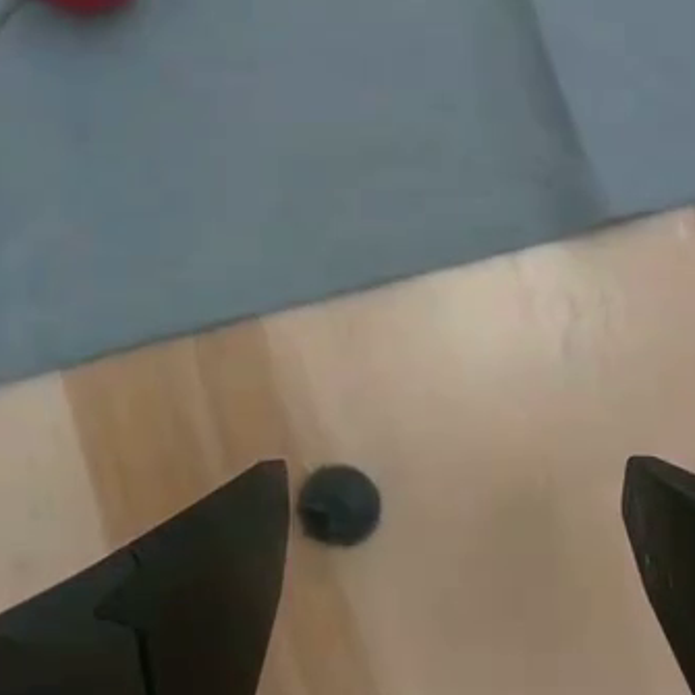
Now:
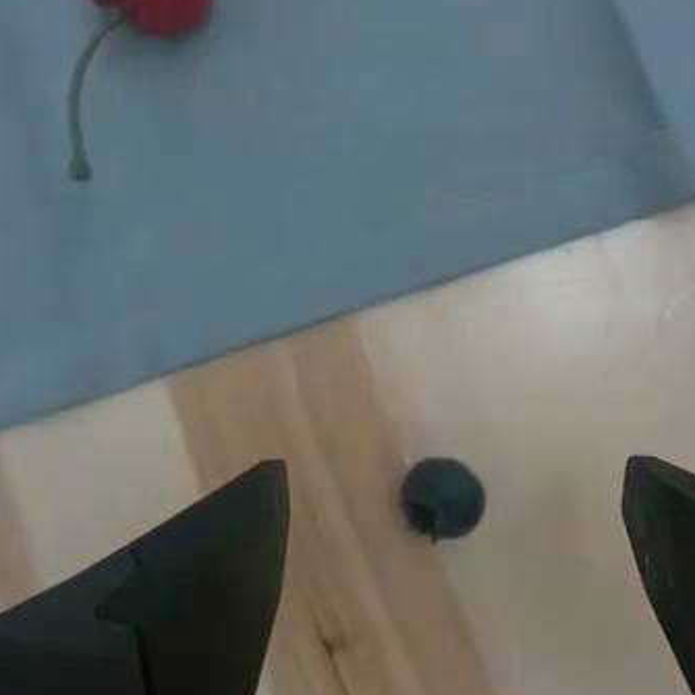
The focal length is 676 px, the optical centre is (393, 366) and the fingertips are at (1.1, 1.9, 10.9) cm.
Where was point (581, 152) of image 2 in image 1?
[500, 173]
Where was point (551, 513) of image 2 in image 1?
[454, 522]
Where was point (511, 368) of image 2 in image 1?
[419, 379]
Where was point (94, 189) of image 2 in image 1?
out of view
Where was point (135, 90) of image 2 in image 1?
[45, 73]
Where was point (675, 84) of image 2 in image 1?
[593, 114]
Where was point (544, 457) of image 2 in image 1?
[447, 468]
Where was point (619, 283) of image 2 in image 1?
[529, 302]
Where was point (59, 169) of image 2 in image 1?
out of view
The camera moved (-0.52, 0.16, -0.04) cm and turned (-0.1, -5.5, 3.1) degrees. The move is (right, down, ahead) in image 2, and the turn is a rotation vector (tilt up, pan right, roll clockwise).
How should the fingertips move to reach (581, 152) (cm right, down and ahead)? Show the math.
Match in image 1: (500, 173)
Lens distortion: small, but there's too little parallax to triangulate reliably
Depth ≈ 13.3 cm
Right of the camera = (x - centre x) × depth / focal length = (581 - 393) × 13.3 / 676 = 3.7 cm
Down from the camera = (y - centre y) × depth / focal length = (152 - 366) × 13.3 / 676 = -4.2 cm
From the fingertips = (right, down, depth) - fingertips = (3.7, -4.2, 13.3) - (1.1, 1.9, 10.9) = (2.6, -6.1, 2.4) cm
Is that point where the fingertips would close? no
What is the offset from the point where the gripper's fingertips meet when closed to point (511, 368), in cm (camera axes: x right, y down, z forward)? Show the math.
Match in image 1: (419, 379)
Lens distortion: small
Without the rotation = (419, 379) rotated by (0.1, 5.5, -3.1) degrees = (485, 375)
Parallax in x = 485 - 511 = -26 px
Pixels from centre = 485 - 393 = 92 px
Depth = (focal length × move right - pixels from centre × move ahead) / parallax = (676 × (-0.52) - 92 × (-0.04)) / (-26) = (-351.52 - (-3.68)) / (-26) = -347.84 / (-26) = 13.4 cm
Right of the camera = (x - centre x) × depth / focal length = (511 - 393) × 13.4 / 676 = 2.3 cm
Down from the camera = (y - centre y) × depth / focal length = (368 - 366) × 13.4 / 676 = 0.0 cm
From the fingertips = (right, down, depth) - fingertips = (2.3, 0.0, 13.4) - (1.1, 1.9, 10.9) = (1.2, -1.9, 2.5) cm
Is that point where the fingertips would close? no
